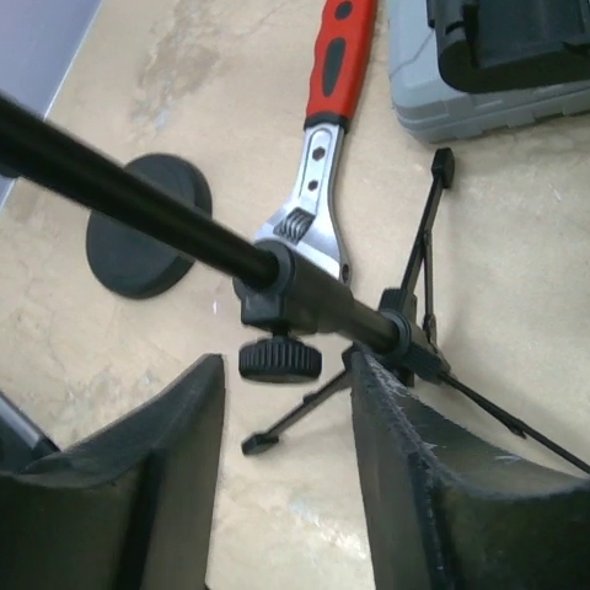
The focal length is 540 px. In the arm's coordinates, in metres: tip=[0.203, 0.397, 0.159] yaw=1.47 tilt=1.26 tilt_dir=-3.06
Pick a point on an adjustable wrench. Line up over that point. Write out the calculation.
Adjustable wrench: pixel (301, 224)
Where the gripper would land: (284, 396)
Gap right in the image ~ -0.054 m (as if seen from straight overhead; perspective puts the point's pixel right of the landing spot)
Gap up in the image ~ 0.129 m
Image right, in the arm's axes = (cos(yaw), sin(yaw)) = (cos(1.47), sin(1.47)) = (0.101, 0.995)
Image up, in the arm's axes = (-sin(yaw), cos(yaw)) = (-0.995, 0.101)
Move = gap right * image right + gap up * image up = -0.054 * (0.101, 0.995) + 0.129 * (-0.995, 0.101) = (-0.134, -0.041) m
Target = tip + move = (0.203, 0.397) + (-0.134, -0.041) = (0.069, 0.356) m
Length of the move = sqrt((-0.134)**2 + (-0.041)**2) = 0.140 m
Lined up before the move (within 0.02 m)? 0.140 >= 0.02, so no
